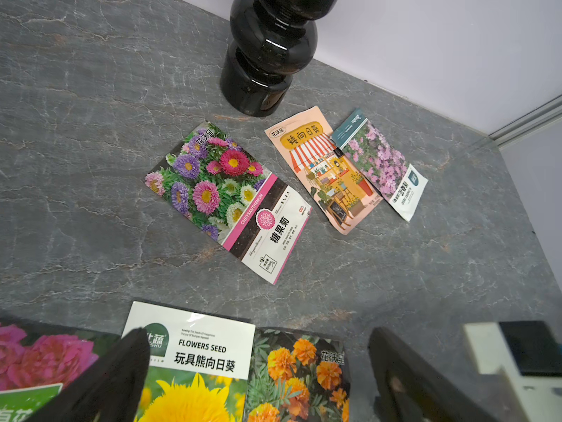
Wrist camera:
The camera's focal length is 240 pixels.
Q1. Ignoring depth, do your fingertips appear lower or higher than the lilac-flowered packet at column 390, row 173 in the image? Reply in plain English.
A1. In the image, the fingertips appear lower than the lilac-flowered packet at column 390, row 173.

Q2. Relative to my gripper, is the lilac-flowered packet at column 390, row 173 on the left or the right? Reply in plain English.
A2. right

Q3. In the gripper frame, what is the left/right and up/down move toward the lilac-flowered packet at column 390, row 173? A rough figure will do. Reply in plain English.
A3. It's 0.22 m to the right and 0.04 m down.

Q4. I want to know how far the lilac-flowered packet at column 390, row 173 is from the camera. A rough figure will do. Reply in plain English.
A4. Somewhere near 0.39 m.

